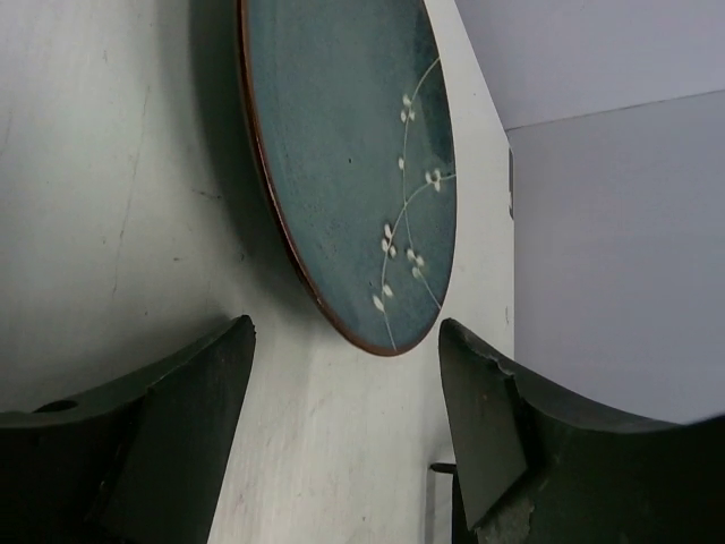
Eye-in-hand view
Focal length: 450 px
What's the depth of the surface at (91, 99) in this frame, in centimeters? 11 centimeters
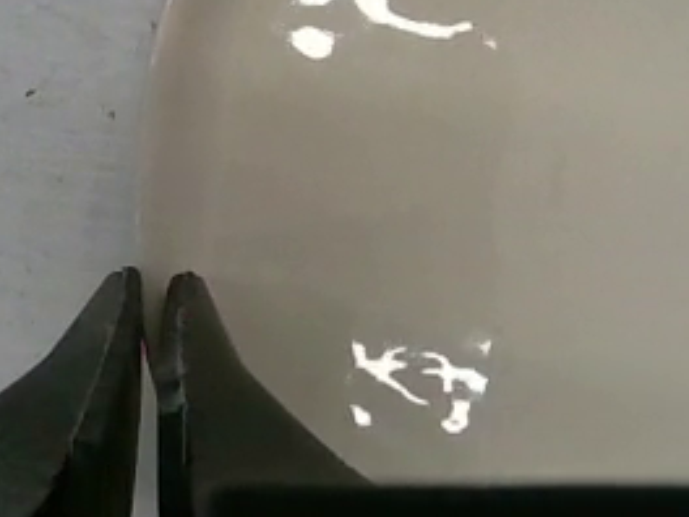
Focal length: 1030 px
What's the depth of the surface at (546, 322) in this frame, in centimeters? 18 centimeters
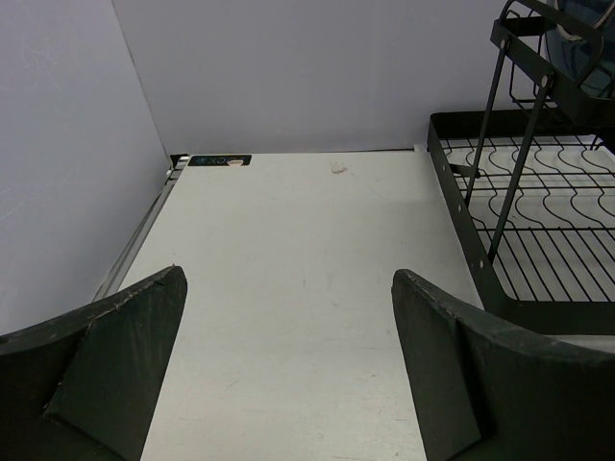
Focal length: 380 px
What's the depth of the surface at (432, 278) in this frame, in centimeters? 44 centimeters
